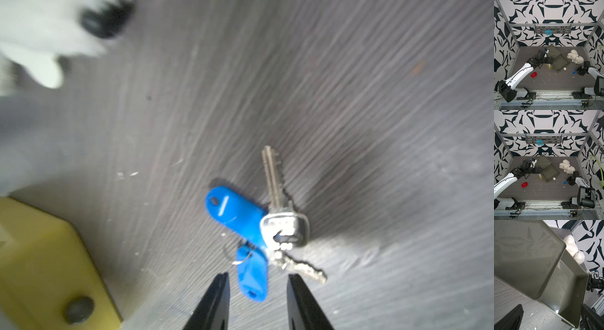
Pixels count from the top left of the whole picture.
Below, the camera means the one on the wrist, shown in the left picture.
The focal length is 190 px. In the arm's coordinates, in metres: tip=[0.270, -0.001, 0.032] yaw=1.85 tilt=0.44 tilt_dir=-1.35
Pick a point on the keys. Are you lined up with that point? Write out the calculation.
Keys: at (265, 232)
Spot straight below the gripper: (278, 252)
Gap right in the image ≈ -0.008 m
Gap up in the image ≈ 0.013 m
Image right, in the arm's axes = (cos(yaw), sin(yaw)) = (cos(1.85), sin(1.85)) = (-0.276, 0.961)
Image up, in the arm's axes = (-sin(yaw), cos(yaw)) = (-0.961, -0.276)
Move = gap right × image right + gap up × image up = -0.008 × (-0.276, 0.961) + 0.013 × (-0.961, -0.276) = (-0.010, -0.011) m
New position = tip + move = (0.270, -0.001) + (-0.010, -0.011) = (0.260, -0.012) m
Length of the move = √((-0.010)² + (-0.011)²) = 0.015 m
Lined up (within 0.02 m)? 0.015 < 0.02, so yes
